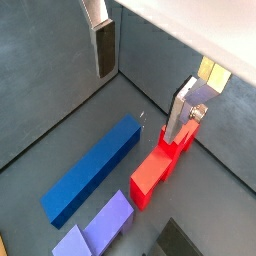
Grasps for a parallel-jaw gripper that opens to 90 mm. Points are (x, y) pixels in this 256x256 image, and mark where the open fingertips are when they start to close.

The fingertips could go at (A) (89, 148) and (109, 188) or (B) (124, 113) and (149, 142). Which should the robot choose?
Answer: A

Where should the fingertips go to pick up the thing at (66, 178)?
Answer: [[83, 154], [112, 184]]

